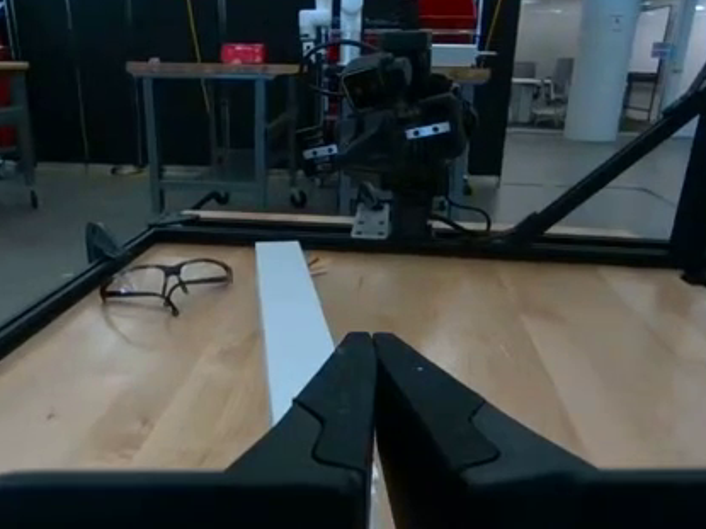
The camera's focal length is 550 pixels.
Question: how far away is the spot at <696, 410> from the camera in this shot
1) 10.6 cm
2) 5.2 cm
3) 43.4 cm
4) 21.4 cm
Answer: 3)

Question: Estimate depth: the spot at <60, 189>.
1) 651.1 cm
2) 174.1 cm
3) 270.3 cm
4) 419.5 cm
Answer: 4)

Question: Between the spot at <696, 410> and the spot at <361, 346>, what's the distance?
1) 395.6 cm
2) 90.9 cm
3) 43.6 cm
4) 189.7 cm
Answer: 3)

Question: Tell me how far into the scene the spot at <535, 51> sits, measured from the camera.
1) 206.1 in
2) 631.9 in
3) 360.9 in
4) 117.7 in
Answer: 1)

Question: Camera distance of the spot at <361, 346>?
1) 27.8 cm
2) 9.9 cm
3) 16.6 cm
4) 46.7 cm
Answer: 2)

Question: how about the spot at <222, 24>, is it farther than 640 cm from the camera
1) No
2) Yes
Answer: 1)

